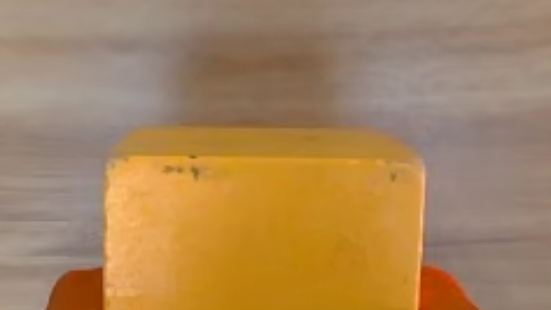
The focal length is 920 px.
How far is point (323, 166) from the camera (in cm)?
11.5
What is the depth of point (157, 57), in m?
0.18
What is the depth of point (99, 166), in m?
0.18
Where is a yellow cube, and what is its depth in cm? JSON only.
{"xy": [260, 245], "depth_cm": 11.7}
